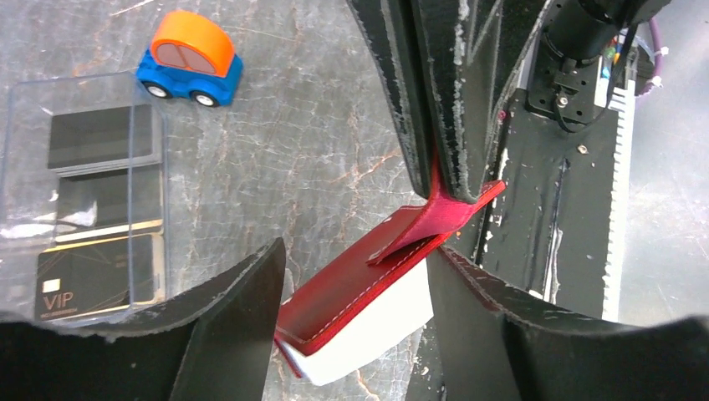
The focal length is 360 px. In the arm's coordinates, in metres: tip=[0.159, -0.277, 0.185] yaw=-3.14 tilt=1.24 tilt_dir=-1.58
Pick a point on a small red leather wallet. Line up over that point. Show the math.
Small red leather wallet: pixel (360, 305)
Where the gripper would land: (355, 246)
Gap right in the image ≈ 0.002 m
Gap up in the image ≈ -0.025 m
Image right, in the arm's axes = (cos(yaw), sin(yaw)) = (cos(-3.14), sin(-3.14)) = (-1.000, -0.002)
Image up, in the arm's axes = (-sin(yaw), cos(yaw)) = (0.002, -1.000)
Move = gap right × image right + gap up × image up = 0.002 × (-1.000, -0.002) + (-0.025) × (0.002, -1.000) = (-0.002, 0.025) m
Target = tip + move = (0.159, -0.277) + (-0.002, 0.025) = (0.157, -0.252) m
Distance to move = √((-0.002)² + 0.025²) = 0.025 m
Lined up already (within 0.02 m)? 0.025 ≥ 0.02, so no
